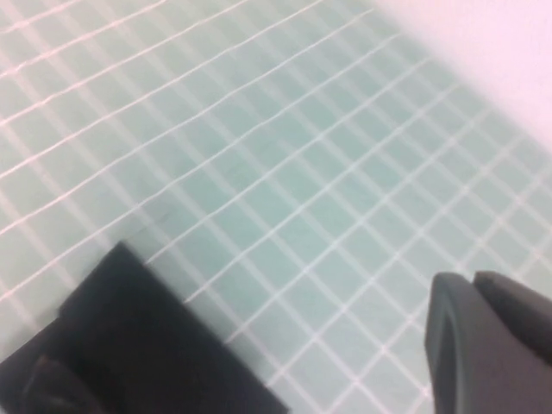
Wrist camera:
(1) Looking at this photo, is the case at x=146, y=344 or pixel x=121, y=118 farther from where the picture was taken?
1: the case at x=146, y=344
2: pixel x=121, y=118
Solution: 2
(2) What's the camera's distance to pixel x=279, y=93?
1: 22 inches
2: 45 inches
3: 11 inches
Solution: 1
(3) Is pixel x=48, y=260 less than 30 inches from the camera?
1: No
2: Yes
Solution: 2
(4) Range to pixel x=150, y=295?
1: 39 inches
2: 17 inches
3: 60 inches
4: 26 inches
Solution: 2
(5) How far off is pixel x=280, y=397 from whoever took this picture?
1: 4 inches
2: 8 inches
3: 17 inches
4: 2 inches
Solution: 3
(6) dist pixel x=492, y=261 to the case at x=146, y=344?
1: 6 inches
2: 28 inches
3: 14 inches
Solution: 3
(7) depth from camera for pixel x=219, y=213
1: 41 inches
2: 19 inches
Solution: 2
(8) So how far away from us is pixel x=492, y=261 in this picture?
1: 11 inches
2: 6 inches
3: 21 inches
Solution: 3
